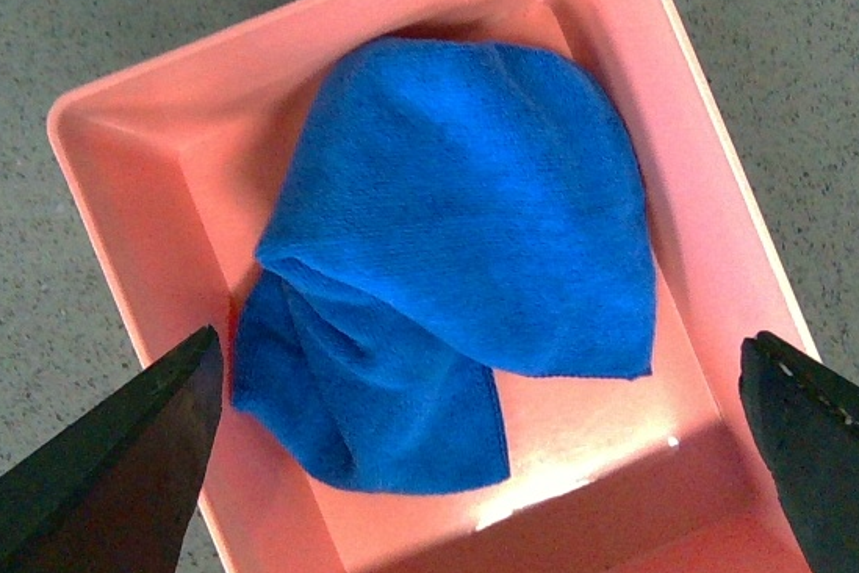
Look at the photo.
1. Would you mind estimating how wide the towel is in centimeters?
18.6
